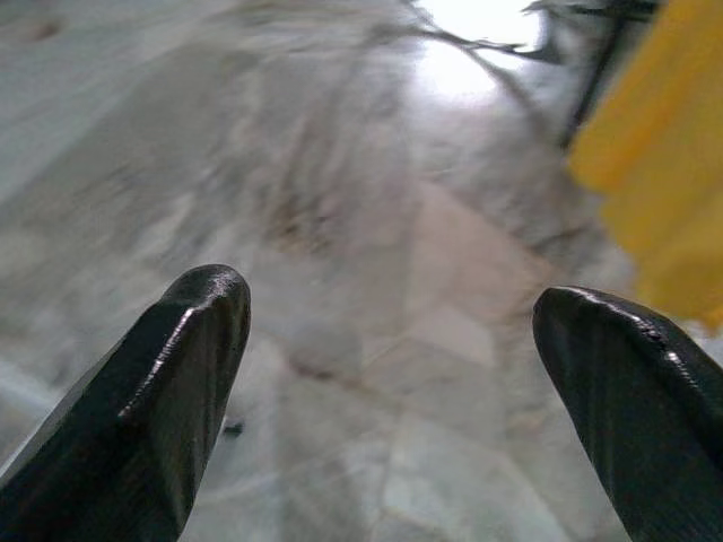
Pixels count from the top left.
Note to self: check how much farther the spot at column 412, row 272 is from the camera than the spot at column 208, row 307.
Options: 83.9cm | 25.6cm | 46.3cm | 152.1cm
83.9cm
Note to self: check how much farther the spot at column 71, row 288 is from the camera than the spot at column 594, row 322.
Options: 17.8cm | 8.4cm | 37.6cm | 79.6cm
79.6cm
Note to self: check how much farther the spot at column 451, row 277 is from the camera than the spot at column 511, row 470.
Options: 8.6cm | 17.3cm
17.3cm
